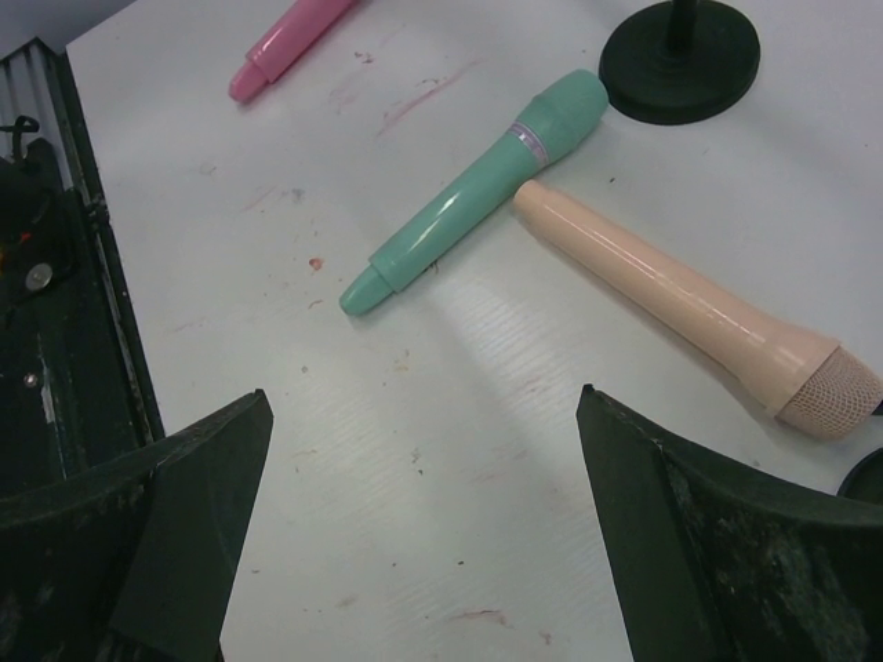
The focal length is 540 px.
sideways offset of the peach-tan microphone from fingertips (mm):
right 182
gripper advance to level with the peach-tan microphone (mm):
65
